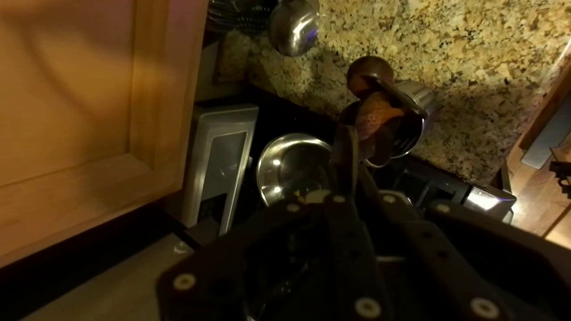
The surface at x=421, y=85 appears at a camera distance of 0.652 meters.
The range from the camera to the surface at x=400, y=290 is 0.085 meters.
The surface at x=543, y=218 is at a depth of 1.413 meters.
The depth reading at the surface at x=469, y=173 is 0.675 meters.
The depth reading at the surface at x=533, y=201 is 1.423 meters.
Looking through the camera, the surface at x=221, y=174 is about 0.776 meters away.
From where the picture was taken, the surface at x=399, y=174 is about 0.743 meters away.
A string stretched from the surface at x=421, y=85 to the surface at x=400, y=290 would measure 0.642 meters.
